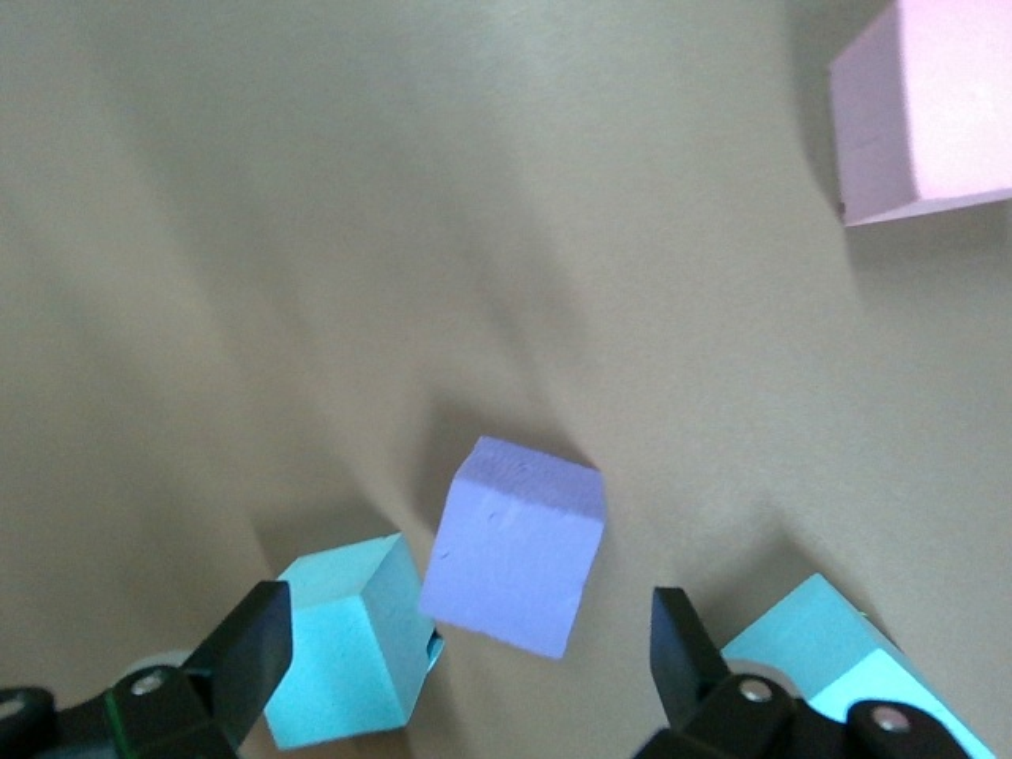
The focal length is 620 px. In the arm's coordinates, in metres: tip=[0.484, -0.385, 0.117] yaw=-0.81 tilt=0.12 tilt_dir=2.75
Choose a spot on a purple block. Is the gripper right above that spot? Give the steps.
Purple block: at (514, 546)
Spot straight below the gripper: (502, 529)
Gap right in the picture ≈ 0.004 m
Gap up in the picture ≈ -0.006 m
Picture right, in the arm's axes = (cos(yaw), sin(yaw)) = (cos(-0.81), sin(-0.81)) = (0.689, -0.724)
Picture up, in the arm's axes = (-sin(yaw), cos(yaw)) = (0.724, 0.689)
Move = gap right × picture right + gap up × picture up = 0.004 × (0.689, -0.724) + (-0.006) × (0.724, 0.689) = (-0.002, -0.007) m
Goal = tip + move = (0.484, -0.385) + (-0.002, -0.007) = (0.482, -0.392) m
Length of the move = √((-0.002)² + (-0.007)²) = 0.007 m
Lined up (within 0.02 m)? 0.007 < 0.02, so yes
